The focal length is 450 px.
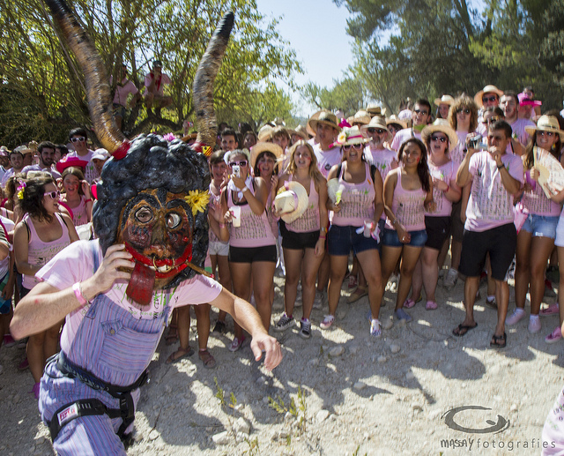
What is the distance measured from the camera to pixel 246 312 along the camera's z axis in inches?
92.8

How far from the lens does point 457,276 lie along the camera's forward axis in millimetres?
5656

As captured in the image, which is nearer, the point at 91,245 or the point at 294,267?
the point at 91,245

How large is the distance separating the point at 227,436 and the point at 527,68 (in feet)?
52.7

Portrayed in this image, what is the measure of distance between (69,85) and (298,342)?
937 cm

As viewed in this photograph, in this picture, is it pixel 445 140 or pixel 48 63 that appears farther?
pixel 48 63

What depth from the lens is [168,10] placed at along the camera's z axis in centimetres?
1181

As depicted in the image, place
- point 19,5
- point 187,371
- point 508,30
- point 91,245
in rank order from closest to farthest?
point 91,245
point 187,371
point 19,5
point 508,30

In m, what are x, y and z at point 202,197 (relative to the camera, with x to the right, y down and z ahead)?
(-0.38, -0.15, 2.12)

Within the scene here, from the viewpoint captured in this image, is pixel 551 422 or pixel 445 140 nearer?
pixel 551 422

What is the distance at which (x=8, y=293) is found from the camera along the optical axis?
4309 mm

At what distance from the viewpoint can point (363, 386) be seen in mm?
4078

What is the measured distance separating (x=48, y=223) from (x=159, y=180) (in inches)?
108

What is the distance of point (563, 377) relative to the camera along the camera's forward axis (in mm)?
3852

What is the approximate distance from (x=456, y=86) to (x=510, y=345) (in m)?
17.2

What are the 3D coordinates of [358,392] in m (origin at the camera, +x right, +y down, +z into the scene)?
(0.69, 1.48, 4.01)

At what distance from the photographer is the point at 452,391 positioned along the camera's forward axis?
389cm

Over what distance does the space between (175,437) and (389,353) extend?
2212 millimetres

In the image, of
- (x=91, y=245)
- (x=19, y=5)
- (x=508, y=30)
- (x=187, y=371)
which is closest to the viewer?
(x=91, y=245)

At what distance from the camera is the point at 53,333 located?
13.3 ft

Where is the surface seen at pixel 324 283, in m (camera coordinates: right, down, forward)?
(0.55, 0.71, 5.72)

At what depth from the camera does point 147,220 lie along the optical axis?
1.95m

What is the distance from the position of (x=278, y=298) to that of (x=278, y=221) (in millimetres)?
1267
